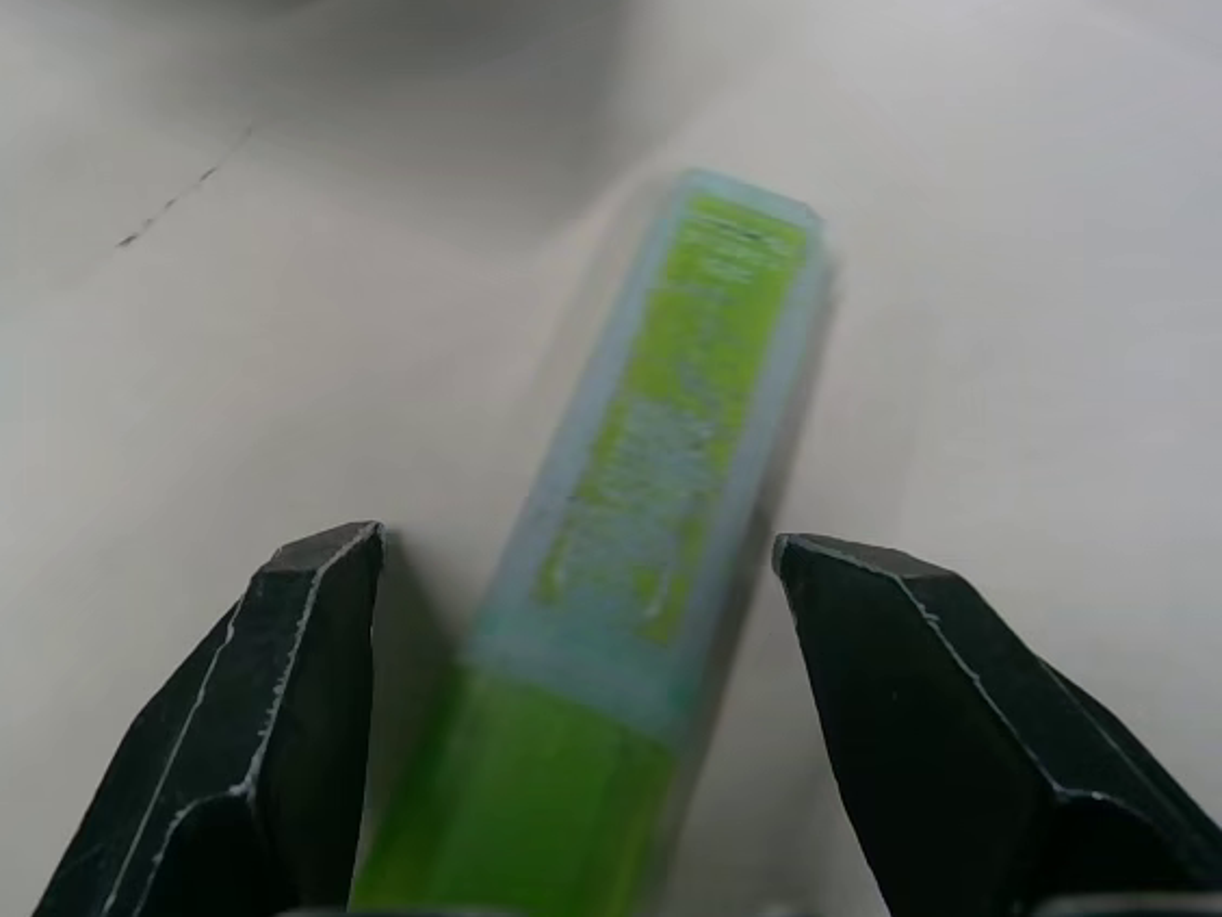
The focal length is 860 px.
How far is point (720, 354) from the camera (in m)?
0.118
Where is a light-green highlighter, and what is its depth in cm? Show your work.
Position in the image: (670, 438)
Edges: (517, 528), (738, 627)
Span in the image = sqrt((738 - 517)^2 + (627 - 528)^2) = 242 px
Actual span: about 3.3 cm
Distance from the camera = focal length * actual span / span in the image = 860 * 3.3 / 242 = 11.7 cm
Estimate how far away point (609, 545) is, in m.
0.103
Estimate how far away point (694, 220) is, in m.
0.131
